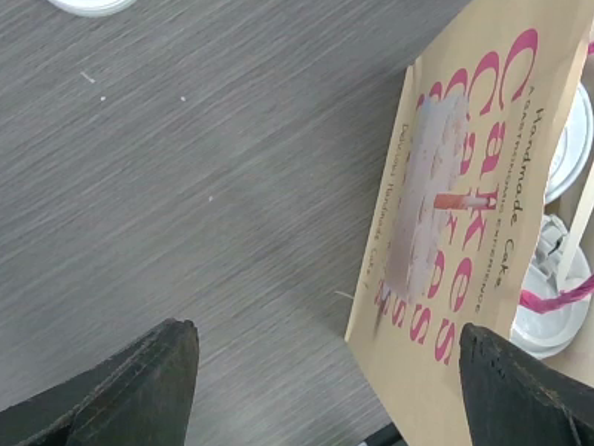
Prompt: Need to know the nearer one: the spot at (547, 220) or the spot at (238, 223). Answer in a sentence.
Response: Out of the spot at (547, 220) and the spot at (238, 223), closest to the camera is the spot at (547, 220).

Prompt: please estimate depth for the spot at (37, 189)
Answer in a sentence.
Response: Seen from the camera, the spot at (37, 189) lies at a depth of 42.9 cm.

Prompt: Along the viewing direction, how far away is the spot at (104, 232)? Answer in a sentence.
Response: Looking through the camera, the spot at (104, 232) is about 43.0 cm away.

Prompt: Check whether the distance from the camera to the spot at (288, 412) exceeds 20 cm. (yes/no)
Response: yes

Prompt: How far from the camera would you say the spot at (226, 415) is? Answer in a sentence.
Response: The camera is separated from the spot at (226, 415) by 43.5 cm.

